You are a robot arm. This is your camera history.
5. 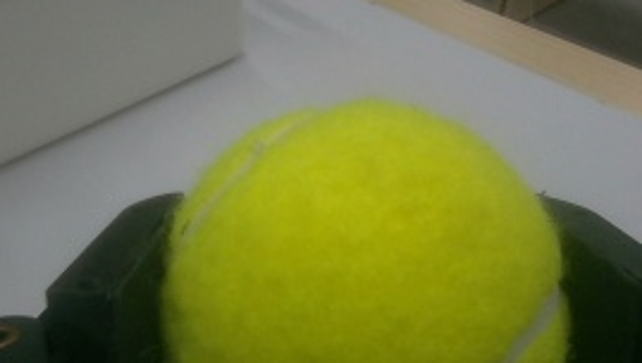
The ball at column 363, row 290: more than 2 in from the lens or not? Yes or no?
yes

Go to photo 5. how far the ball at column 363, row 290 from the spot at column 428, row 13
17.6 in

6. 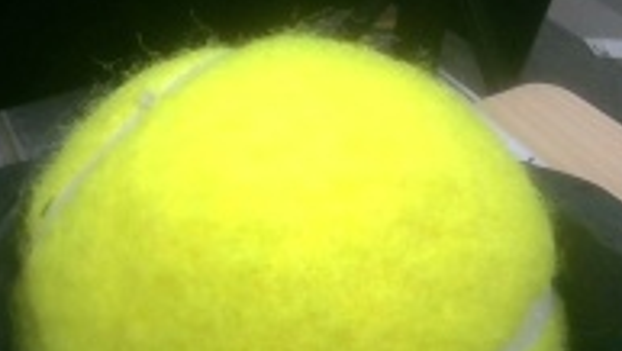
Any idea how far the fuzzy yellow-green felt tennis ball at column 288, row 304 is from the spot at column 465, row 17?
57.1 in

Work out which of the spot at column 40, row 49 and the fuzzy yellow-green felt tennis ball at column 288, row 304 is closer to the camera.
the fuzzy yellow-green felt tennis ball at column 288, row 304

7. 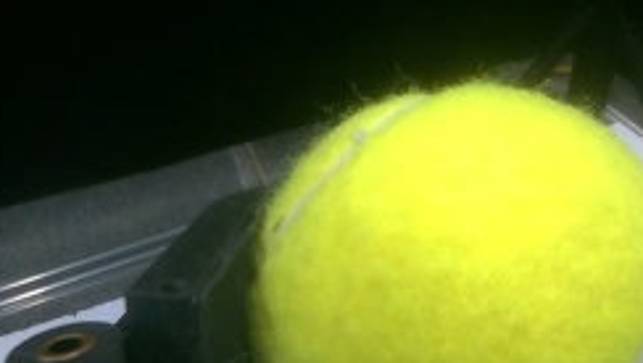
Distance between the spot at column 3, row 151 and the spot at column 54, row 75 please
7.5 in

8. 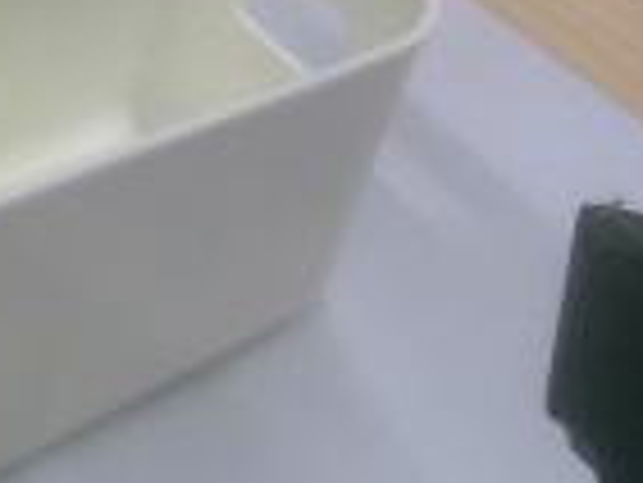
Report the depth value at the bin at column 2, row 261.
6.3 in

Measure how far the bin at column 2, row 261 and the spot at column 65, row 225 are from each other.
0.5 in

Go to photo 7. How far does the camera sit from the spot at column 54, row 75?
42.3 in

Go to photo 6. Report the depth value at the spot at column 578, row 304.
3.4 in

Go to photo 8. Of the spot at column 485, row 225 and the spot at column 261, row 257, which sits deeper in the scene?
the spot at column 485, row 225

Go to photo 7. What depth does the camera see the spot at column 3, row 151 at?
45.3 in

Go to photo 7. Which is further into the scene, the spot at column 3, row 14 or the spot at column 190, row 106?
the spot at column 190, row 106

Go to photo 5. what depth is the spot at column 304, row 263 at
2.8 in

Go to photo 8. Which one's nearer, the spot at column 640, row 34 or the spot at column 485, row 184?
the spot at column 485, row 184

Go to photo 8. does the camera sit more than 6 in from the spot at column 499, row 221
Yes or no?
yes

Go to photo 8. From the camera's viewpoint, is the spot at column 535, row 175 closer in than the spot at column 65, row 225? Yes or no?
no

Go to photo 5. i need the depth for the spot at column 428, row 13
18.7 in

